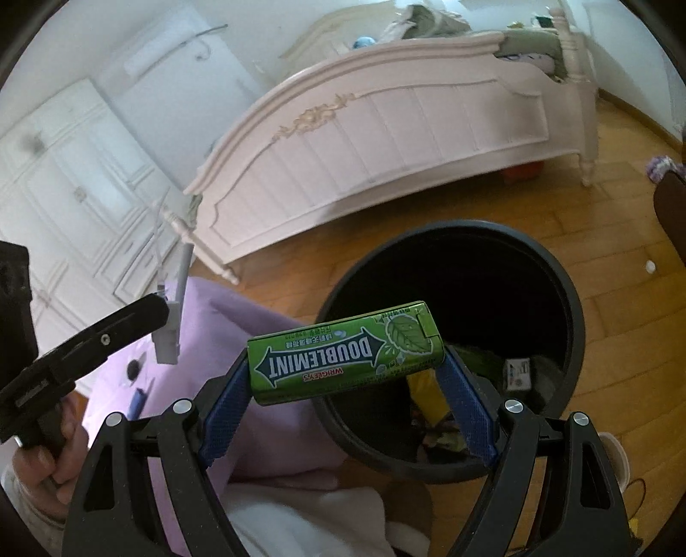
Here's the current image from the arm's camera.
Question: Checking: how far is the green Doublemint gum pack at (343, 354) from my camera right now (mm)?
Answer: ~103 millimeters

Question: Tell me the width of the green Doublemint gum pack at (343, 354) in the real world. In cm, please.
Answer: ~2.9 centimeters

